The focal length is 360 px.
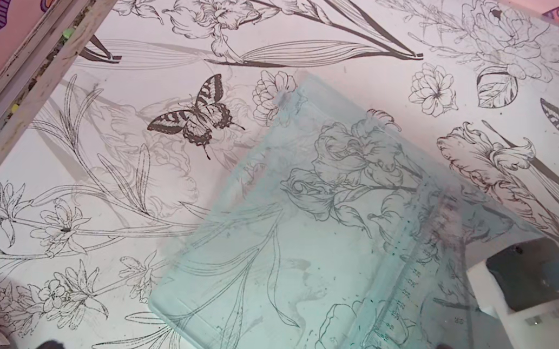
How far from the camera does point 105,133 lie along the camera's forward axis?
32.8 cm

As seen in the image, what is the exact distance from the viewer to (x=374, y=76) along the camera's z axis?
411 mm

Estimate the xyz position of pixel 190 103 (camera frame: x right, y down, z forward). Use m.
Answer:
(-0.090, -0.066, 0.355)

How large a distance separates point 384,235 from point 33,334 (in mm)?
299

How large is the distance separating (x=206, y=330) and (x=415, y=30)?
0.389 m

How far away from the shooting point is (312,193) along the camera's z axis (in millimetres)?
349

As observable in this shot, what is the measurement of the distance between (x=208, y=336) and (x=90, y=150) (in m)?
0.185

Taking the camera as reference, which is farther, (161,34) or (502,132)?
(502,132)

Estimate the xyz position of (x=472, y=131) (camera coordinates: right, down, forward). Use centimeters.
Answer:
(20.5, -4.5, 41.0)

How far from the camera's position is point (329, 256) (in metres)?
0.332

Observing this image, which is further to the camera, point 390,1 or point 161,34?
point 390,1

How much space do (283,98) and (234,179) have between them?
0.329 feet

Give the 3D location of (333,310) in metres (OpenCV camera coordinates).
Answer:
(0.043, 0.107, 0.316)

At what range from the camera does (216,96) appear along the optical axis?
364mm

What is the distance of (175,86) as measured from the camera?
0.359m

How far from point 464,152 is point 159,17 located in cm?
35.2

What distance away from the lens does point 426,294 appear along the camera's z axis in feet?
1.107

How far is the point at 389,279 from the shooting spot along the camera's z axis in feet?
1.100

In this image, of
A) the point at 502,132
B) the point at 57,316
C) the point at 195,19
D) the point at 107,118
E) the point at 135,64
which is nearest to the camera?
the point at 57,316

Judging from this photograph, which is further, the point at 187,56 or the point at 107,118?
the point at 187,56

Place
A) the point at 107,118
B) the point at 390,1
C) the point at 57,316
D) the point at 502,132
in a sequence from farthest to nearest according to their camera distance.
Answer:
the point at 390,1 → the point at 502,132 → the point at 107,118 → the point at 57,316

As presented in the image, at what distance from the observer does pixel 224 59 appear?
14.98 inches

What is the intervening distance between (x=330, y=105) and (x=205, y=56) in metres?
0.141
